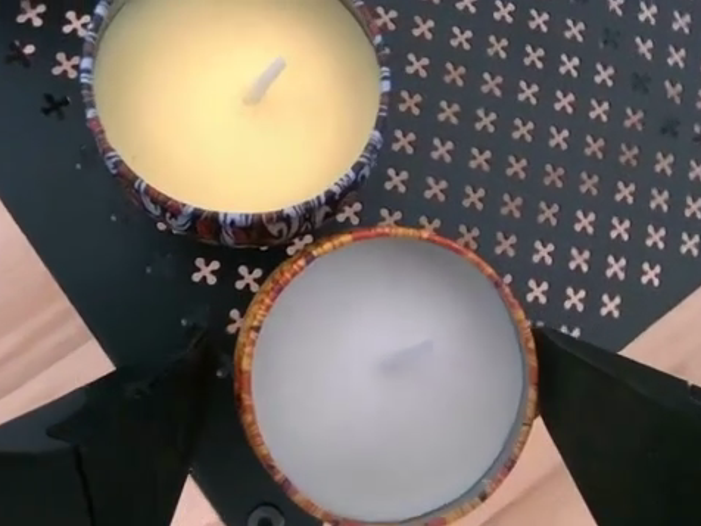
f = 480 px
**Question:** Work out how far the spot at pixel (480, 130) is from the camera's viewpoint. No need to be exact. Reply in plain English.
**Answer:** Measured from the camera, the spot at pixel (480, 130) is 14 centimetres away.

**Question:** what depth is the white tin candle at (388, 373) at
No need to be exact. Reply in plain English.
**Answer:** In this image, the depth of the white tin candle at (388, 373) is roughly 10 centimetres.

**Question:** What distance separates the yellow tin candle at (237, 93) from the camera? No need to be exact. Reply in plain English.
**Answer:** Looking through the camera, the yellow tin candle at (237, 93) is about 9 centimetres away.

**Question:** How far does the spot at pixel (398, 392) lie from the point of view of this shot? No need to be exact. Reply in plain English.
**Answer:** The distance between the lens and the spot at pixel (398, 392) is 10 centimetres.

